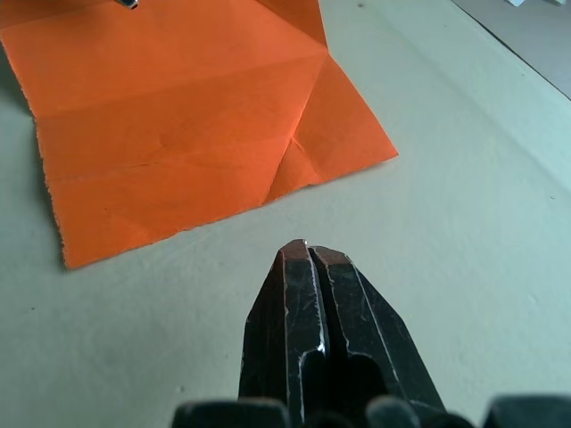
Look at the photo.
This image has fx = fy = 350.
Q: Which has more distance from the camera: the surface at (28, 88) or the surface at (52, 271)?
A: surface at (28, 88)
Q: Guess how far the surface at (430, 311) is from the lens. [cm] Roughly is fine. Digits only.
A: 14
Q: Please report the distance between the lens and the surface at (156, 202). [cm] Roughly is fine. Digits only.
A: 14
